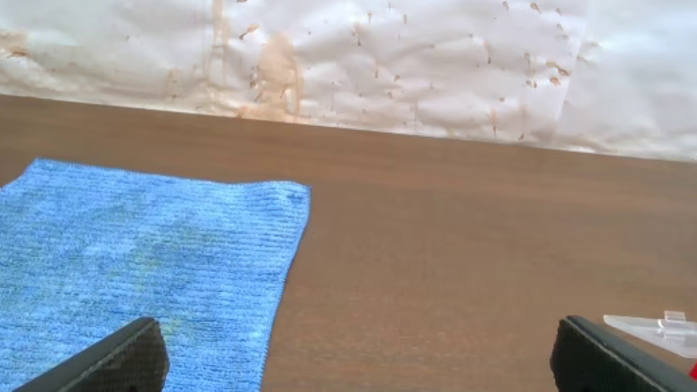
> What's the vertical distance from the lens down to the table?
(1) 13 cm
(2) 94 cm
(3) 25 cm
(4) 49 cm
(3) 25 cm
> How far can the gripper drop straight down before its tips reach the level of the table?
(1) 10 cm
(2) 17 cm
(2) 17 cm
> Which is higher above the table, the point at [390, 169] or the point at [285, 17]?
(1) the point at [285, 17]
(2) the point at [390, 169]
(1) the point at [285, 17]
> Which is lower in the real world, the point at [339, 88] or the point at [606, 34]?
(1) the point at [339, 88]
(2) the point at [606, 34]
(1) the point at [339, 88]
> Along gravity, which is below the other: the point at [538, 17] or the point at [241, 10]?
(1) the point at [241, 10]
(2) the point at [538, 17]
(1) the point at [241, 10]
